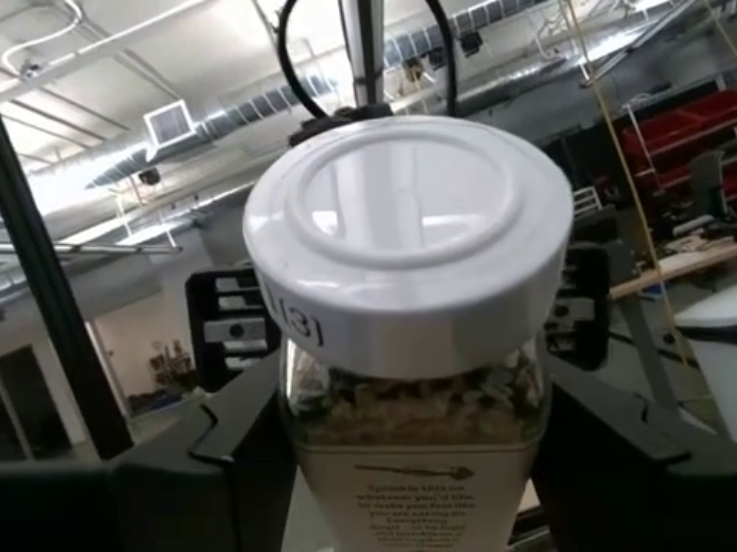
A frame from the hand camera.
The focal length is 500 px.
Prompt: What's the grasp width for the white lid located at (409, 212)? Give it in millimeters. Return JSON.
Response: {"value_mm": 43}

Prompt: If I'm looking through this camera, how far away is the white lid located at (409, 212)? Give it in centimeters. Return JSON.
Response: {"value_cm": 7.1}

